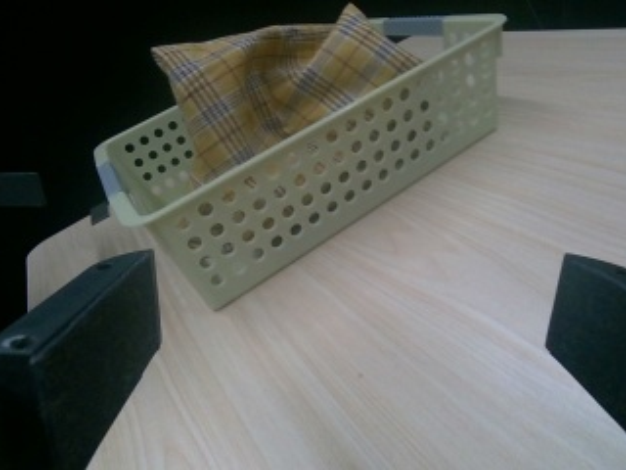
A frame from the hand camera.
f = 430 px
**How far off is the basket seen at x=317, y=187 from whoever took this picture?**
about 277mm

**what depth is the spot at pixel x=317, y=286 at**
about 267mm

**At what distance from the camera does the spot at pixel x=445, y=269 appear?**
about 243mm

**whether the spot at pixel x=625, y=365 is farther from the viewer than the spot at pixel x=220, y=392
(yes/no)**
no

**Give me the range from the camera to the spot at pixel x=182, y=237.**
about 242mm

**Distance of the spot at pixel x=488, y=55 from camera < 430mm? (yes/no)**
yes

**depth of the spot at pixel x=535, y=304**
about 206mm

